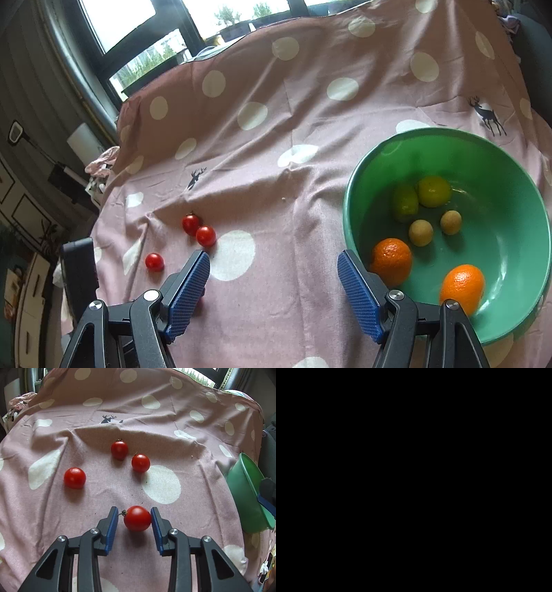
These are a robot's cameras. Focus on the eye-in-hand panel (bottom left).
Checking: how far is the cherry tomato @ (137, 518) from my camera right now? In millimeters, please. about 103 mm
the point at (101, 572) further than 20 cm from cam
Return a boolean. false
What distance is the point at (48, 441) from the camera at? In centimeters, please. about 13.4 cm
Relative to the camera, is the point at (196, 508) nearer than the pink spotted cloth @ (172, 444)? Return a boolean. true
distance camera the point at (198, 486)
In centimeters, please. about 18.1 cm
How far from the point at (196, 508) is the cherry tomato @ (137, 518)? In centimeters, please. about 10.8 cm
